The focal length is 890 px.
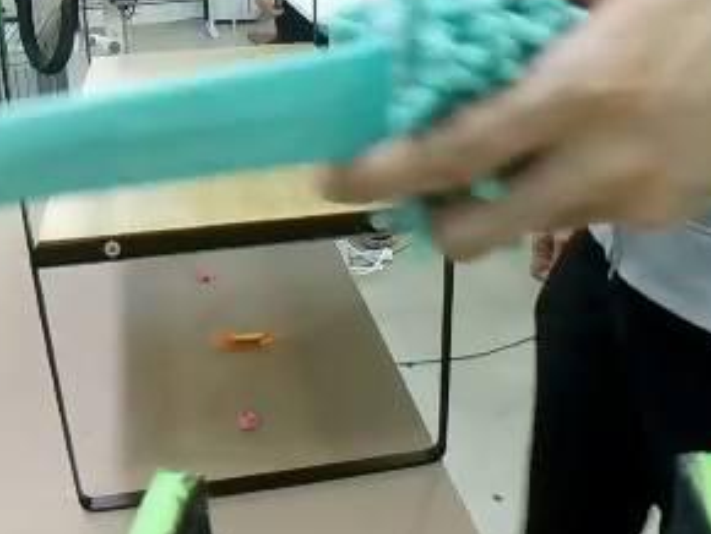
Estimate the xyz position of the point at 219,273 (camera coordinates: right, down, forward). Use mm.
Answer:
(-115, 6, 740)

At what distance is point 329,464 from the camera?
491 mm

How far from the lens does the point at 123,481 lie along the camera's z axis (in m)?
0.492

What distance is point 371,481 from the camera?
487 millimetres

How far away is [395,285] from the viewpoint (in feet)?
8.207

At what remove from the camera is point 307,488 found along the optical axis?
48.4cm

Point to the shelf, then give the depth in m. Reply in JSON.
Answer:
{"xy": [234, 209], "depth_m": 0.432}

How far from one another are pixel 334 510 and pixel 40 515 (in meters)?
0.165

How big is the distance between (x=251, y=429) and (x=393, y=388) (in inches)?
3.96

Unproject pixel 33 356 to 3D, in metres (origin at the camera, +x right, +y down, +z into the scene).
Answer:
(-0.235, 0.067, 0.616)

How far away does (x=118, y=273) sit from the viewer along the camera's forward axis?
0.735 metres

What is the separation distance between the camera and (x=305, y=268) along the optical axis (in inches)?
29.21

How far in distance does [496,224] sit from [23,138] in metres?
0.131

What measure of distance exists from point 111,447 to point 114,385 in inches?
2.80

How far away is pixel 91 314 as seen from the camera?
2.211 feet
